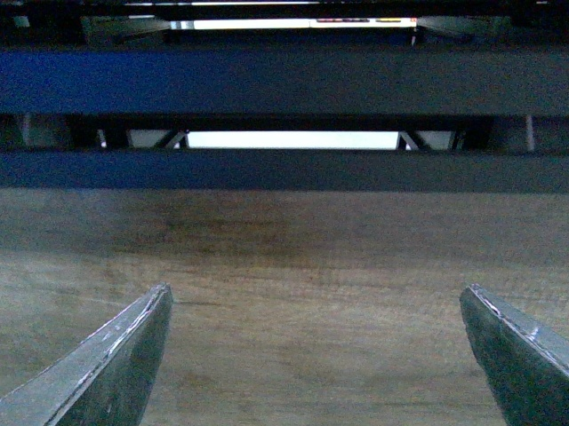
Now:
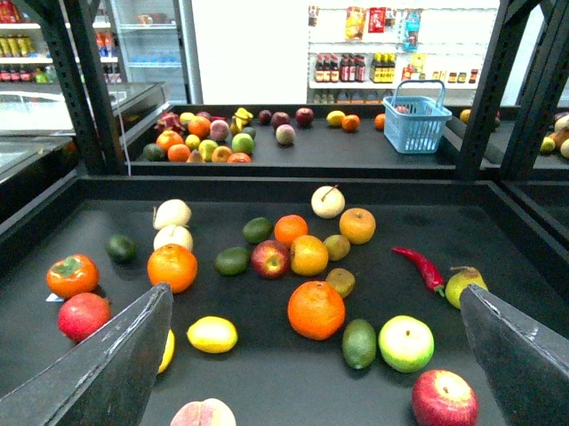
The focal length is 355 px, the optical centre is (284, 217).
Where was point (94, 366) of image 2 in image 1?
on the gripper
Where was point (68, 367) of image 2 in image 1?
on the gripper
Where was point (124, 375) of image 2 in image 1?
on the gripper
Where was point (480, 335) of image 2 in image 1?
on the gripper
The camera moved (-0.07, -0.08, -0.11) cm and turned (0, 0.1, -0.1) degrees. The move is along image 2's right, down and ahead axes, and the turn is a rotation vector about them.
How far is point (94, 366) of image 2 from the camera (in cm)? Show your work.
Same point in image 1: it moves with the camera, so can't triangulate
Estimated depth ≈ 6.7 cm
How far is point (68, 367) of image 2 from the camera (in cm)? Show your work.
Same point in image 1: it moves with the camera, so can't triangulate
Estimated depth ≈ 6.6 cm
